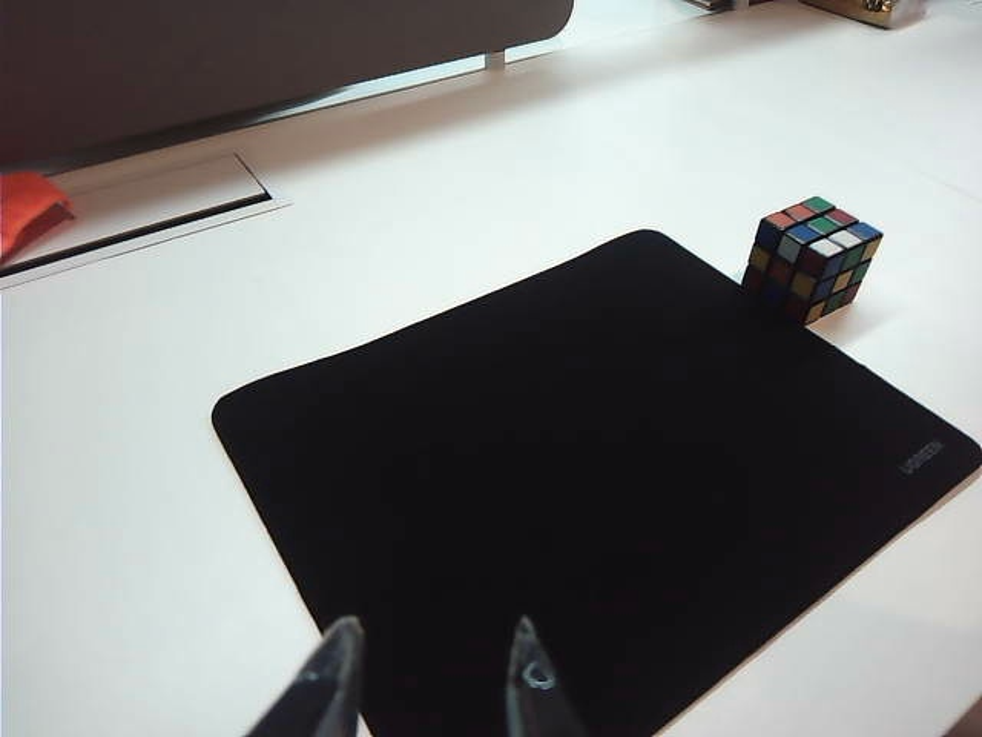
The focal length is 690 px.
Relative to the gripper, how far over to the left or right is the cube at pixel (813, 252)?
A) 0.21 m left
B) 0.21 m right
B) 0.21 m right
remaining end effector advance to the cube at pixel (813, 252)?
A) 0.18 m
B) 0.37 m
B) 0.37 m
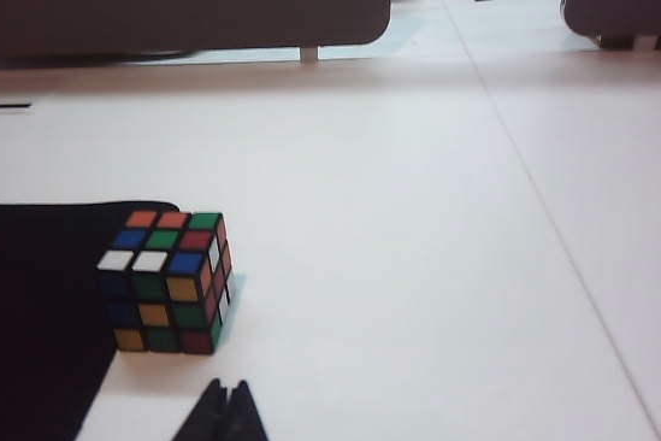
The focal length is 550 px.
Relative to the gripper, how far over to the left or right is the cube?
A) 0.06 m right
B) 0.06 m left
B) 0.06 m left
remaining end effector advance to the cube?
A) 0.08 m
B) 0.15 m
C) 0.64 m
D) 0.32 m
B) 0.15 m
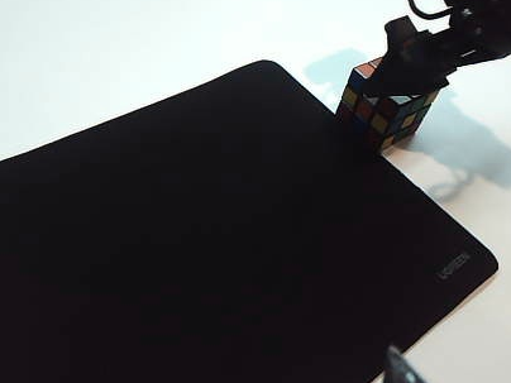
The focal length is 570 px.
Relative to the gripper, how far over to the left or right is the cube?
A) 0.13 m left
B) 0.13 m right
B) 0.13 m right
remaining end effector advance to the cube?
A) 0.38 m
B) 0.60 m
A) 0.38 m
